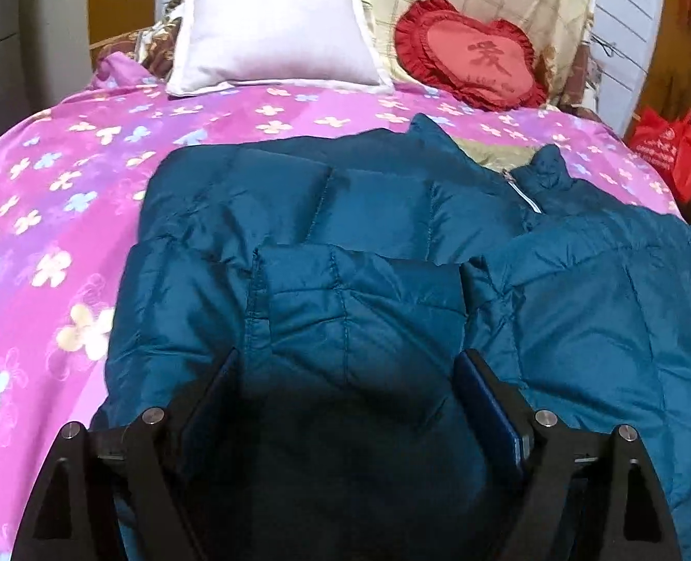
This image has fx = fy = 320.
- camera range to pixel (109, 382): 4 inches.
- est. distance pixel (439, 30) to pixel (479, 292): 32 inches.
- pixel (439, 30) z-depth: 24 inches.
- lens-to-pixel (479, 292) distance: 5 inches.
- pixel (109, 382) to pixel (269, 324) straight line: 3 inches.
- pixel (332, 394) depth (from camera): 4 inches.
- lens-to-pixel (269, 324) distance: 4 inches.
